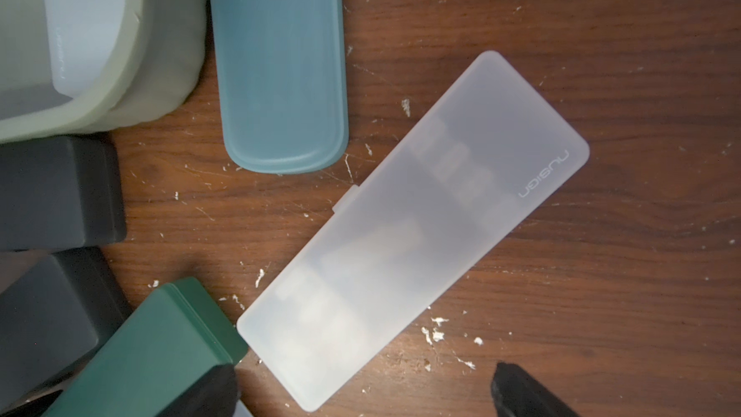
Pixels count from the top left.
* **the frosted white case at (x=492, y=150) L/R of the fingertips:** Right
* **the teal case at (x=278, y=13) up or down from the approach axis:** Up
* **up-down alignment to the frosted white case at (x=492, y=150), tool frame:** 0.055 m up
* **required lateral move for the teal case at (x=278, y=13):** Left
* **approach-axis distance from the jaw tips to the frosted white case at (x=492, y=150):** 0.077 m
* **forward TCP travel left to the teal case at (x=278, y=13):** 0.128 m
